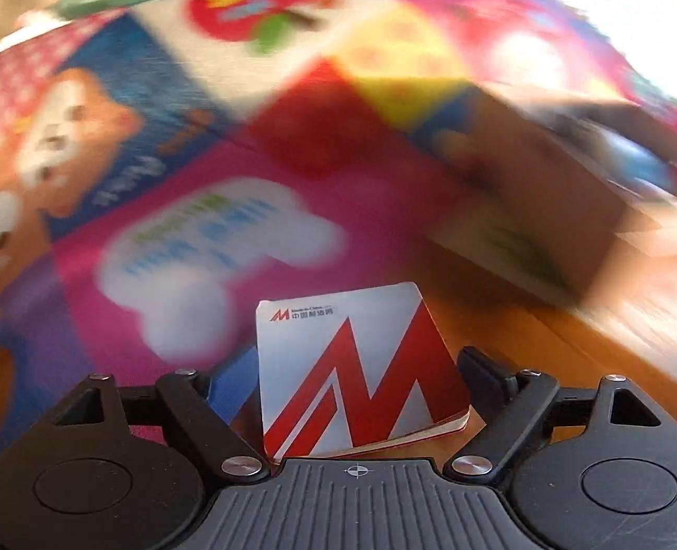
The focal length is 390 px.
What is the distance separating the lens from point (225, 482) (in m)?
0.060

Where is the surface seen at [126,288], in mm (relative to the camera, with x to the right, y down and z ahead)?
(-126, 9, 208)

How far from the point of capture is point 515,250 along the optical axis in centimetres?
22.9

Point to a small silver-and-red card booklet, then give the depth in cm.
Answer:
(355, 373), 13.3 cm

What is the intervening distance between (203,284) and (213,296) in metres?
0.012

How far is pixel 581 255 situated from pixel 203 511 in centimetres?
21.2

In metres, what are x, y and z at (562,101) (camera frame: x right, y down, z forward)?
(0.206, -0.158, 0.290)

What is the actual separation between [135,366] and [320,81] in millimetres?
267

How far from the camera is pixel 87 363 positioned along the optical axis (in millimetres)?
167

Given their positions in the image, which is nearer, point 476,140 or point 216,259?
point 216,259

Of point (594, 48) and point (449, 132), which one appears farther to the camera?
point (594, 48)

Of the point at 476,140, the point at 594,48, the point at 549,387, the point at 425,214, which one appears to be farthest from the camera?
the point at 594,48

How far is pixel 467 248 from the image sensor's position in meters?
0.233

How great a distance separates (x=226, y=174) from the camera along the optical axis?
0.992 ft

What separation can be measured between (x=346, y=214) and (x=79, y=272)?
0.188 metres

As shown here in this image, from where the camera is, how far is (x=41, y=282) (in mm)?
214

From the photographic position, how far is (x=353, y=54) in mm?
305

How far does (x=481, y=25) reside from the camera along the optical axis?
12.44 inches
